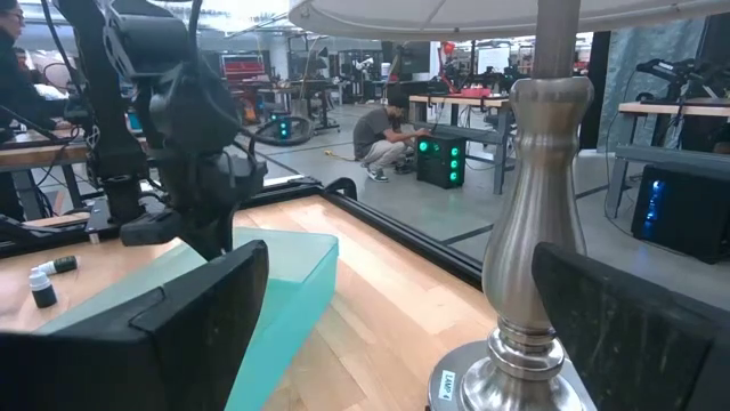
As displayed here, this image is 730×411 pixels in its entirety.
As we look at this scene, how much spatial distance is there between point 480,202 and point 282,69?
3284 mm

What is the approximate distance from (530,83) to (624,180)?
331.4 centimetres

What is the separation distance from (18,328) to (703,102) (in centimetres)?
341.4

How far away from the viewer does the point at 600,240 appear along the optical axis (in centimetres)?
266.7

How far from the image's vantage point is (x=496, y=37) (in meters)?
0.283

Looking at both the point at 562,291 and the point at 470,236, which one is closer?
the point at 562,291

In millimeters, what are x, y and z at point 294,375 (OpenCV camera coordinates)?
(-64, 151, 332)

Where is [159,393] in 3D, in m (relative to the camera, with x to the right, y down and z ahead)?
(-0.035, 0.032, 0.063)

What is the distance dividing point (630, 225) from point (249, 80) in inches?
176.94

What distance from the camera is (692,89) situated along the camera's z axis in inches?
102.60

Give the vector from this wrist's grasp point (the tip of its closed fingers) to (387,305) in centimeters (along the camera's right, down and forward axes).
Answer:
(1.5, 9.6, 32.1)

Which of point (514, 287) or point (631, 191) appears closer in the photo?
point (514, 287)

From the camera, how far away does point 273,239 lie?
46.9 centimetres

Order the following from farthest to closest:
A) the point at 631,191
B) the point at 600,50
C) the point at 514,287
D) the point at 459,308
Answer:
the point at 600,50 → the point at 631,191 → the point at 459,308 → the point at 514,287

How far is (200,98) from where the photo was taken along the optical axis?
1.060 ft

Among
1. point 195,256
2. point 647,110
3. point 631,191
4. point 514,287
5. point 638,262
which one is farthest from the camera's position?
point 631,191

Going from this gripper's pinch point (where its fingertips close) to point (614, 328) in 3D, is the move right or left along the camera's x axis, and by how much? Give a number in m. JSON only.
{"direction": "right", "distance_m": 0.040}

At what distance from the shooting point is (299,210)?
0.753 m

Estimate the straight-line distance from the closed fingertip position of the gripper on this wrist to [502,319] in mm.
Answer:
156

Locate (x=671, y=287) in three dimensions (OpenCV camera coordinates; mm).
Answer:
(1730, 453, 2068)

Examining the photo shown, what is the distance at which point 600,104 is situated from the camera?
373.9 centimetres

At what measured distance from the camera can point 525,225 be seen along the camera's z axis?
20.6 centimetres

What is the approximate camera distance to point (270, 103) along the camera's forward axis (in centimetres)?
504.4

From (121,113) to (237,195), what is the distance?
1.135 ft

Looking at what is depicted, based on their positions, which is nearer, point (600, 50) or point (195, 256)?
point (195, 256)

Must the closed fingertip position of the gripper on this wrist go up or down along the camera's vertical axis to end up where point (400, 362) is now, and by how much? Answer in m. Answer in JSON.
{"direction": "down", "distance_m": 0.126}

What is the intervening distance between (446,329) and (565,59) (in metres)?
0.286
